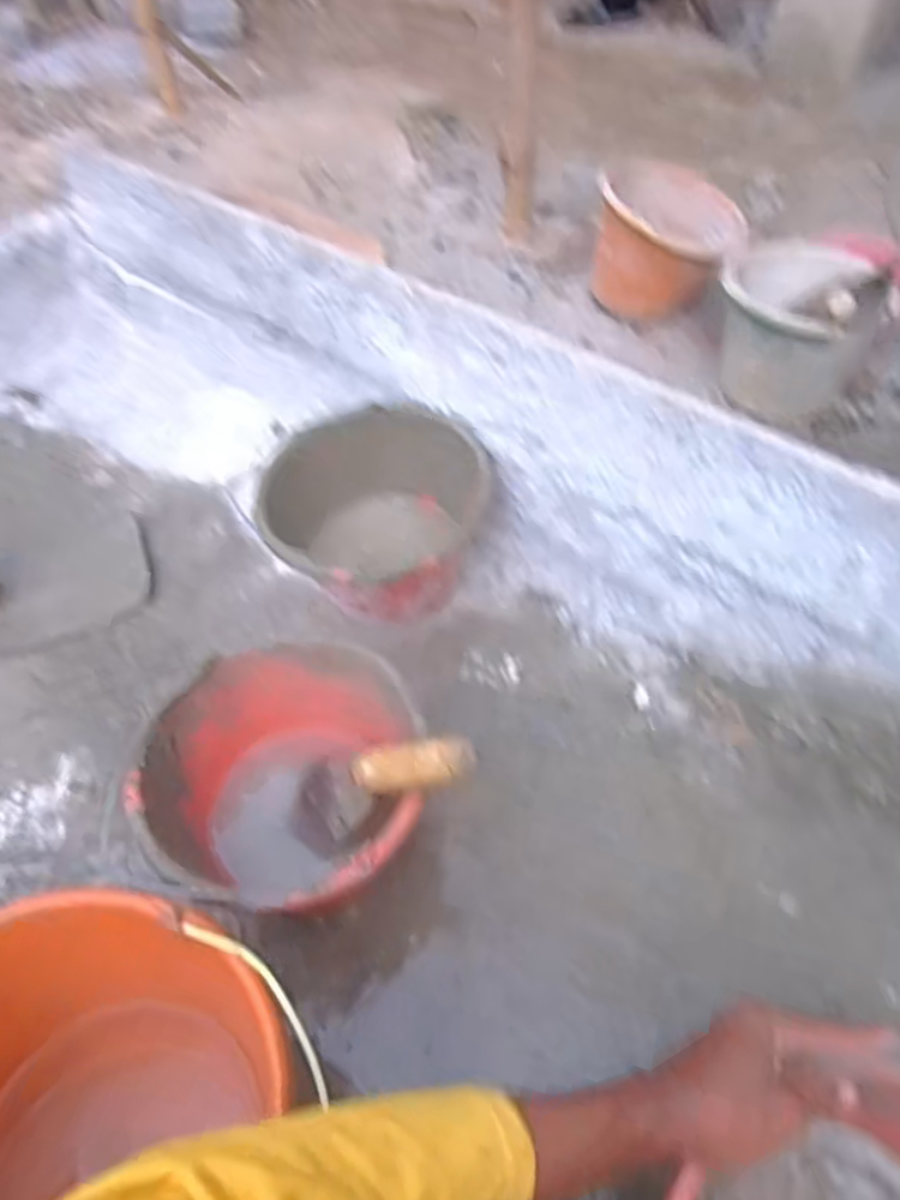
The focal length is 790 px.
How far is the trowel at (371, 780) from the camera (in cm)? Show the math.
Endpoints: (300, 840), (462, 738)
True size: about 16.1 cm
Size in the image = sqrt((462 - 300)^2 + (840 - 738)^2) = 191 px
Distance = focal length * true size / size in the image = 790 * 16.1 / 191 = 66.6 cm
